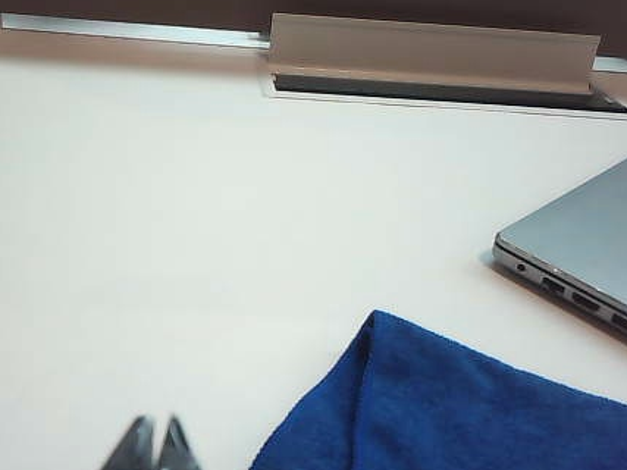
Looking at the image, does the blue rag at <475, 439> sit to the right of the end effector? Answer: Yes.
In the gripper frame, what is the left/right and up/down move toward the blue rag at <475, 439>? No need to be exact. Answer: Right 12cm / down 16cm.
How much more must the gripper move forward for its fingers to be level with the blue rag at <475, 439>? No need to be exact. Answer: 13cm.
